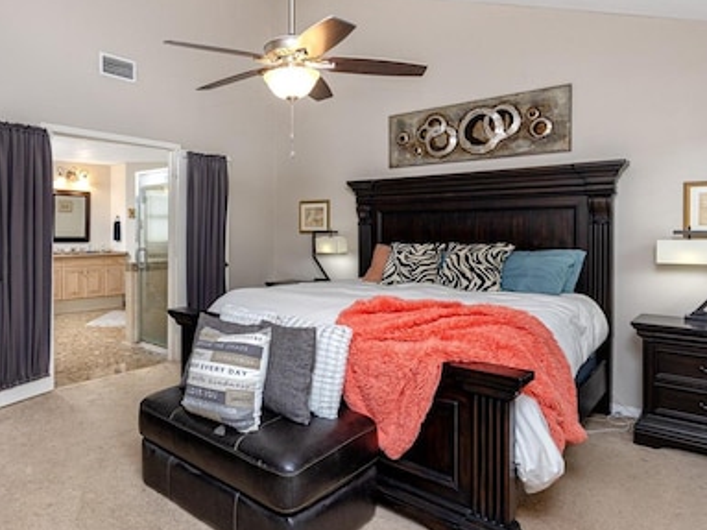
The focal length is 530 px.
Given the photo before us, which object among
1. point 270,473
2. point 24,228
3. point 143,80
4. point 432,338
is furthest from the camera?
point 143,80

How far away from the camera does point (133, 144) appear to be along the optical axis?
4.54 meters

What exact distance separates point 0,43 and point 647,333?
476 cm

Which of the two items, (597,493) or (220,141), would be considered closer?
(597,493)

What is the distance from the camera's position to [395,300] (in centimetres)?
284

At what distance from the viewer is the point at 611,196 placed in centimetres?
401

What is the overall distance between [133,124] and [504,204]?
3.22 m

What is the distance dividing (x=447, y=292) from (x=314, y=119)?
2831mm

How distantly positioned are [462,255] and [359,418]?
2.24 m

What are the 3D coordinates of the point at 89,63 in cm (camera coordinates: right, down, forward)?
(-218, -164, 423)

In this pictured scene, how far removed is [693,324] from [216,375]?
288 cm

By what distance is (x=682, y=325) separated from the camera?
133 inches

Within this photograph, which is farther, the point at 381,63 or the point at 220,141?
the point at 220,141

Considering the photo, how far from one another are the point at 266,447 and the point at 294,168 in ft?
14.1

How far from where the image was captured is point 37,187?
3.78 metres

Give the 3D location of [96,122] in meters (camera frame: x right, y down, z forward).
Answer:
(-2.15, -1.18, 4.27)

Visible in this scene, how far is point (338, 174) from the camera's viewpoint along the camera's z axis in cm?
552

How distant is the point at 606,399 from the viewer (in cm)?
401

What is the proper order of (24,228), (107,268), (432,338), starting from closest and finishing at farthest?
(432,338), (24,228), (107,268)

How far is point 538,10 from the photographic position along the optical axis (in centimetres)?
436

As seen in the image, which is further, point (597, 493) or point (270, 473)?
point (597, 493)

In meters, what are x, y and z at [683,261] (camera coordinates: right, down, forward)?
(1.96, -0.01, 3.47)

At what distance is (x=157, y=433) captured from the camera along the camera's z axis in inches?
92.3
